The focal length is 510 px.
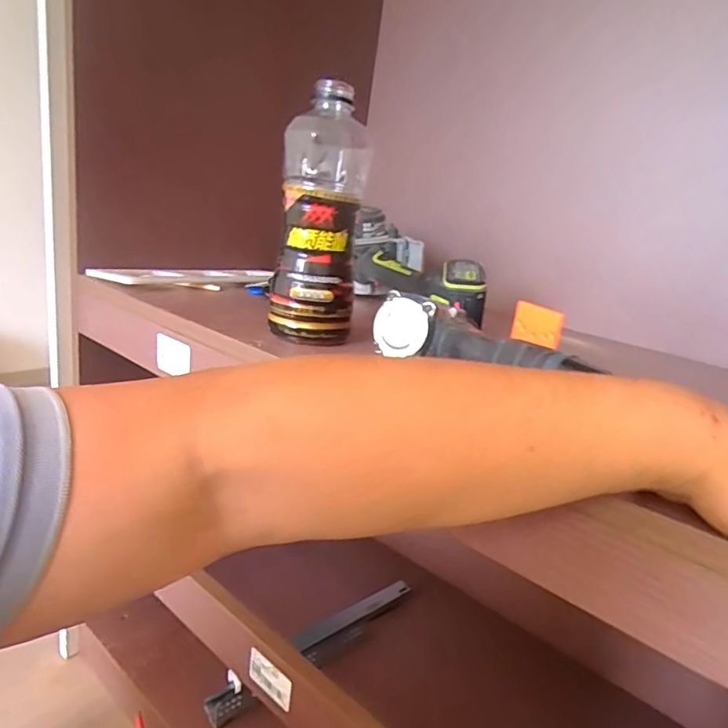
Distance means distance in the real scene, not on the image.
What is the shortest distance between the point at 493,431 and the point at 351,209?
1.015ft

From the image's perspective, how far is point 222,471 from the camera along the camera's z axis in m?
0.23

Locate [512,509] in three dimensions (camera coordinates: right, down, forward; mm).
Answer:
(79, 77, 269)

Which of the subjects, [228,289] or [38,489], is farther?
[228,289]

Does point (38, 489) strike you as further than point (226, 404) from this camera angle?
No

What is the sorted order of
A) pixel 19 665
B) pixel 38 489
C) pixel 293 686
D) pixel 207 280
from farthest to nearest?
pixel 19 665, pixel 207 280, pixel 293 686, pixel 38 489

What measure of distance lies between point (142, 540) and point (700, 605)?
28.5cm

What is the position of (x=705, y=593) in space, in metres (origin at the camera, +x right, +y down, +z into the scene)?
(0.181, 0.122, 0.268)

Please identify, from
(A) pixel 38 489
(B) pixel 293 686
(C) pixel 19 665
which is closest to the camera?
(A) pixel 38 489

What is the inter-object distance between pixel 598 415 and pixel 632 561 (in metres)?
0.11

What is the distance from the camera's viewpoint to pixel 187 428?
0.22m

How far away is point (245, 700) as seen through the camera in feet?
2.34

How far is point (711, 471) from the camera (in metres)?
0.24

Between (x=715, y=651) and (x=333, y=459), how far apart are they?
0.761 feet

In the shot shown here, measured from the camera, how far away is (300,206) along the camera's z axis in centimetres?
46.8

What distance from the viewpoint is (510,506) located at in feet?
0.87

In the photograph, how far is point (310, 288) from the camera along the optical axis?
48.2 cm

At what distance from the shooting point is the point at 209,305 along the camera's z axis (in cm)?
70.9

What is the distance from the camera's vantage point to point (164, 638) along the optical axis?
31.84 inches

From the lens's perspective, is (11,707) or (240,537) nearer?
(240,537)

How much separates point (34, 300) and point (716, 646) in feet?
5.29

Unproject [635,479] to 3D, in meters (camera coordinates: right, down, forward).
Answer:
(0.136, 0.058, 0.253)

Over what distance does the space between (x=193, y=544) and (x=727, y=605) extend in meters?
0.27
